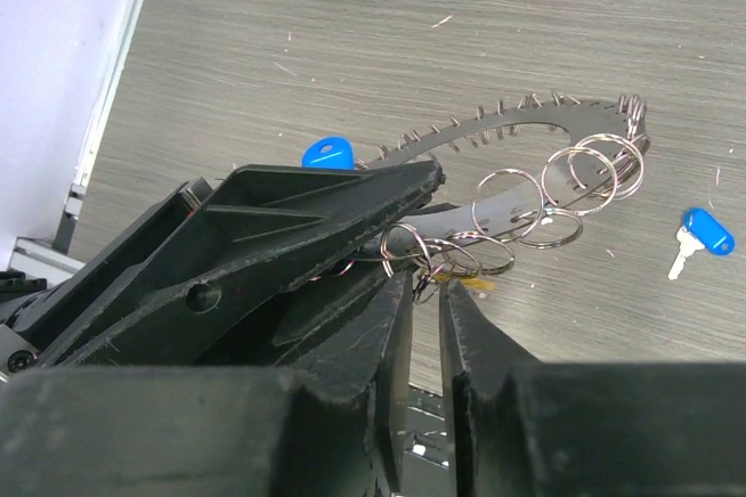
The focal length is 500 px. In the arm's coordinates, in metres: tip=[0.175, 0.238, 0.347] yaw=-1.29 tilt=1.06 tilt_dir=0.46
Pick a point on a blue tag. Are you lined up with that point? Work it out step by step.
Blue tag: at (700, 223)
Where the gripper would land if lowered vertically: (538, 301)
Offset right in the picture ≈ 0.144 m
Offset up in the picture ≈ 0.066 m
Picture right, in the arm's axes = (cos(yaw), sin(yaw)) = (cos(-1.29), sin(-1.29)) = (0.277, -0.961)
Picture up, in the arm's axes = (-sin(yaw), cos(yaw)) = (0.961, 0.277)
Move = offset right × picture right + offset up × picture up = 0.144 × (0.277, -0.961) + 0.066 × (0.961, 0.277) = (0.103, -0.120) m
Goal = tip + move = (0.175, 0.238) + (0.103, -0.120) = (0.278, 0.118) m
Distance to move = √(0.103² + (-0.120)²) = 0.158 m
Lined up (within 0.02 m)? 0.158 ≥ 0.02, so no
